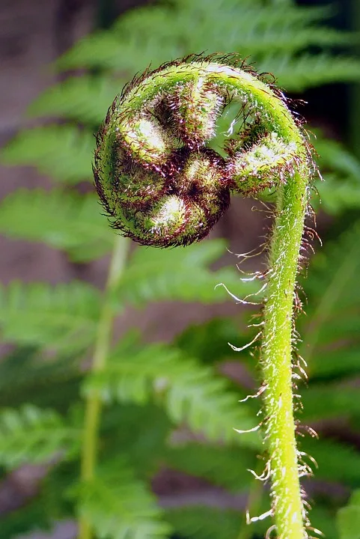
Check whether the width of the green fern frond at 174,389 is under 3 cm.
yes

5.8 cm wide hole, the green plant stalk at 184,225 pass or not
yes

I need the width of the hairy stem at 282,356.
0.4 cm

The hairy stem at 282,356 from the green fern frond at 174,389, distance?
14.9 cm

